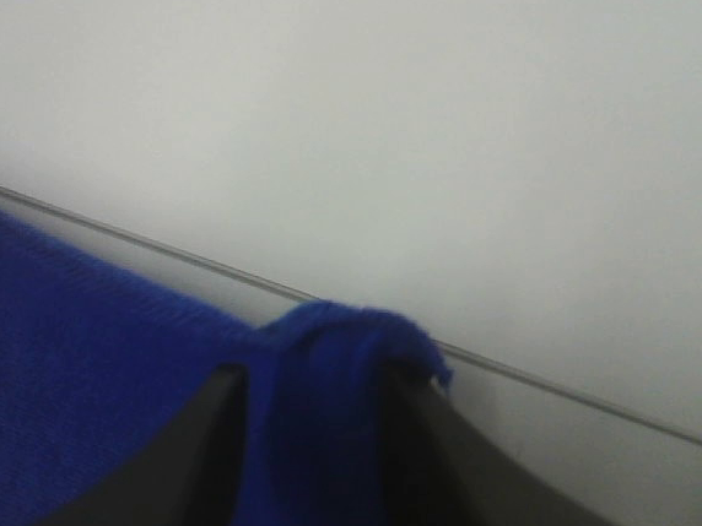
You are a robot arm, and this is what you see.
- Is the towel at (57,357) on the left or right of the gripper as seen in the photo?
(1) left
(2) right
- 1
- Is the gripper going to be short of the towel at (57,357) even after moving 11 centimeters in the direction it points?
(1) No
(2) Yes
- 1
